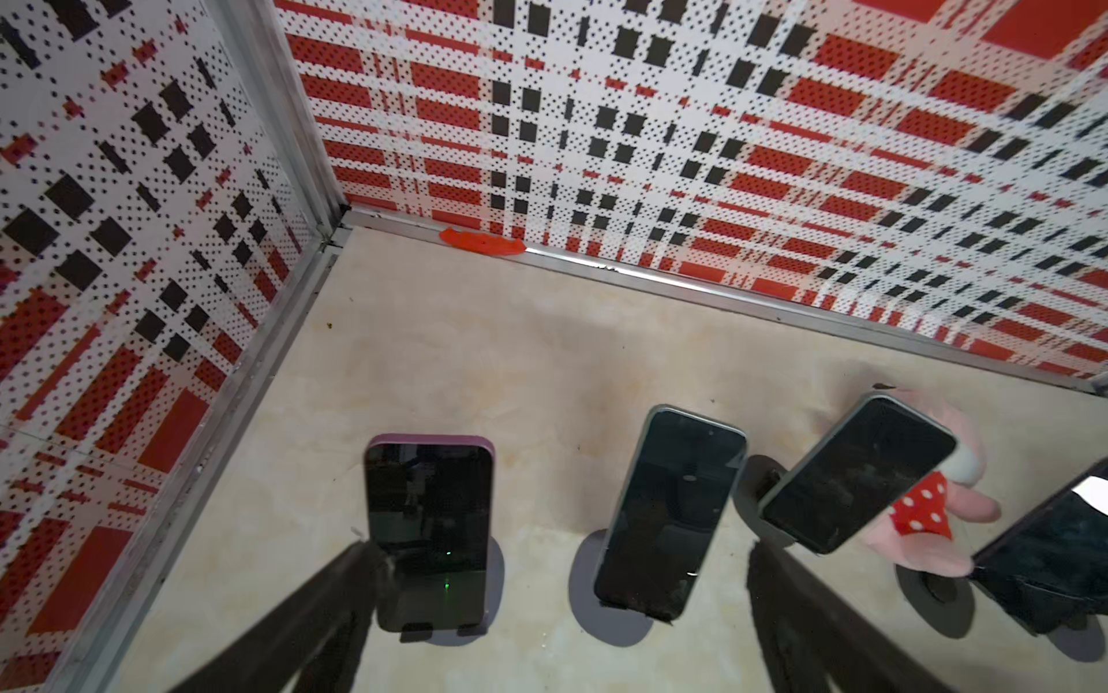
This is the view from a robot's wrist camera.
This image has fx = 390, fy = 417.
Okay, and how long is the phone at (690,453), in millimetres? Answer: 147 millimetres.
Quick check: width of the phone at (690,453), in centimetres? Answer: 7.0 centimetres.
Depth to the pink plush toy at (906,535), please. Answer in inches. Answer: 14.5 inches.
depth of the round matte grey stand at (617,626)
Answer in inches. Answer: 13.4 inches.
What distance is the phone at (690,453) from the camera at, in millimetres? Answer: 265 millimetres.
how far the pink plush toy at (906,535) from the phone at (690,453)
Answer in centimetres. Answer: 27.9 centimetres.
